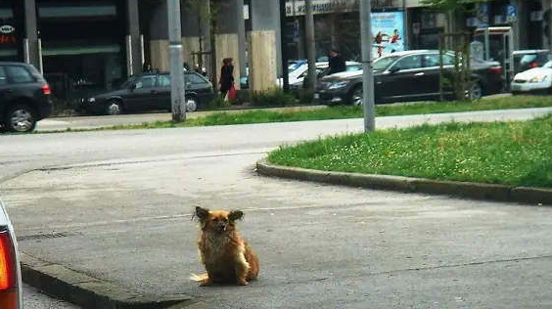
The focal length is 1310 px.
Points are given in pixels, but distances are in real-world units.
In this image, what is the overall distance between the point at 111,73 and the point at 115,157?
24.9 metres

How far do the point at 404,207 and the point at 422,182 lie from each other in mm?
1289

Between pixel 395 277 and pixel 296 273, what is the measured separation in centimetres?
74

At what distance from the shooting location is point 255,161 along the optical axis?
18030mm

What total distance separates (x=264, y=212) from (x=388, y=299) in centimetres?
507

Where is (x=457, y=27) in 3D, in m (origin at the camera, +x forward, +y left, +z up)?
(34.34, -4.75, 3.31)

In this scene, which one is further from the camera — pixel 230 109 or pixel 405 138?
pixel 230 109

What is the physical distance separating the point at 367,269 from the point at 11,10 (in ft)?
118

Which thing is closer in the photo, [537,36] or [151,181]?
[151,181]

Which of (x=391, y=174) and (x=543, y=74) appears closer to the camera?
(x=391, y=174)

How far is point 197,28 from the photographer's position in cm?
4809

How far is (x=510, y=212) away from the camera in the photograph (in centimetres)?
1127

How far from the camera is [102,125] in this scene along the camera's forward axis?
108 ft

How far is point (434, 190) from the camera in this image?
43.1 ft

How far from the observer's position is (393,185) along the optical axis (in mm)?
13678

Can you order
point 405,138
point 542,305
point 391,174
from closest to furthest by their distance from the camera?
point 542,305 → point 391,174 → point 405,138

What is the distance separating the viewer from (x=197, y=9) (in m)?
43.4

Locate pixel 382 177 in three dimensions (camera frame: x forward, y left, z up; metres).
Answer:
(13.90, -1.13, -0.24)

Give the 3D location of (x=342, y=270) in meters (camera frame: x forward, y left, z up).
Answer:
(8.43, -0.43, -0.75)

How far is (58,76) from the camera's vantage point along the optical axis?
4390 cm

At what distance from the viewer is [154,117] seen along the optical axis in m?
36.2

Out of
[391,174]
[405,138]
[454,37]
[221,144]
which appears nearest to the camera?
[391,174]

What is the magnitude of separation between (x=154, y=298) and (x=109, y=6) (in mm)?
37595
